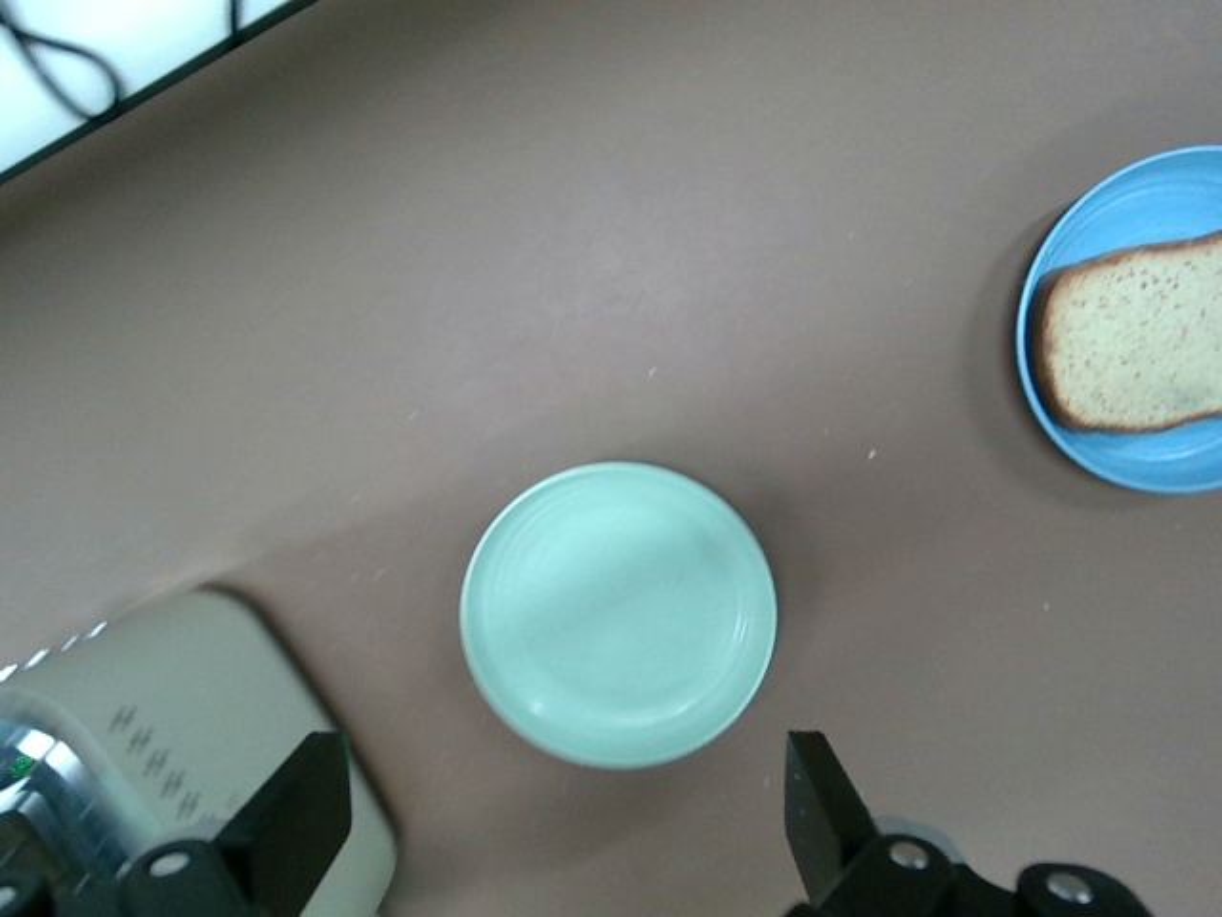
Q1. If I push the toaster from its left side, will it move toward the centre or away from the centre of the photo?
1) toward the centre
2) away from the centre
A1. 1)

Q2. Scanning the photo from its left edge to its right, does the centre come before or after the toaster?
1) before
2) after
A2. 2)

